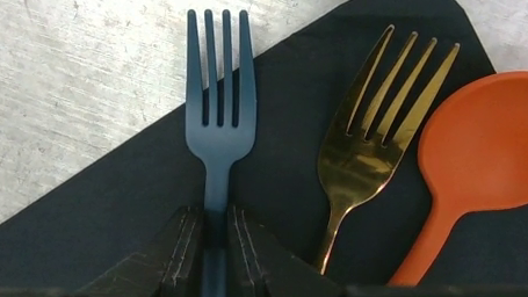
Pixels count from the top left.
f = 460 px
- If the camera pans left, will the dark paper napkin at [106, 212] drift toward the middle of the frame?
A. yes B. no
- A
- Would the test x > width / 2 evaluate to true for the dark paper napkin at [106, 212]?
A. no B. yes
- A
